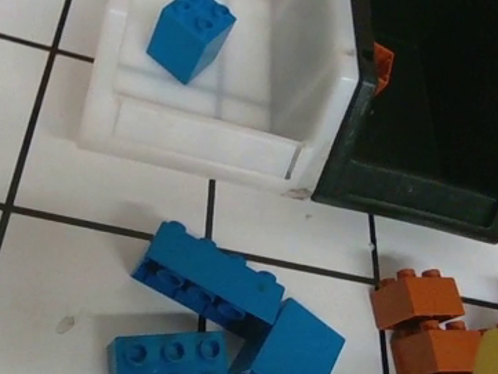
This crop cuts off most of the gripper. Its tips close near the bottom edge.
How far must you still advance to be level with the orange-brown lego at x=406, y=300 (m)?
0.142
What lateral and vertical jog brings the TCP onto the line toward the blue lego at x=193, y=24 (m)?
0.004 left, 0.005 up
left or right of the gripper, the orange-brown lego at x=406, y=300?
right
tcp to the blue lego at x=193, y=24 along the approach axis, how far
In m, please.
0.230
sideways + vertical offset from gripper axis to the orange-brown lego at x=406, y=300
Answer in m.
0.102 right, 0.111 down
